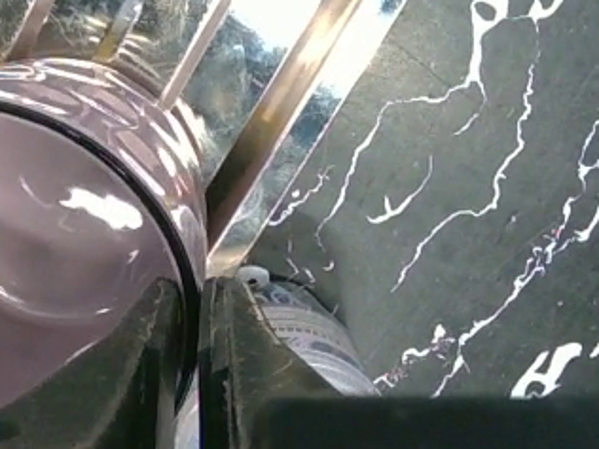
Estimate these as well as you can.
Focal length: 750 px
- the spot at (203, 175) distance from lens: 23cm
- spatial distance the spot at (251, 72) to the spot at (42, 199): 7cm
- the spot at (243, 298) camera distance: 13cm
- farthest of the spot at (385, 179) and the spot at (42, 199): the spot at (385, 179)
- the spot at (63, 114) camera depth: 13cm
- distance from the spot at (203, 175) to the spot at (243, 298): 11cm
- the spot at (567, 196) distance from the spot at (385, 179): 6cm
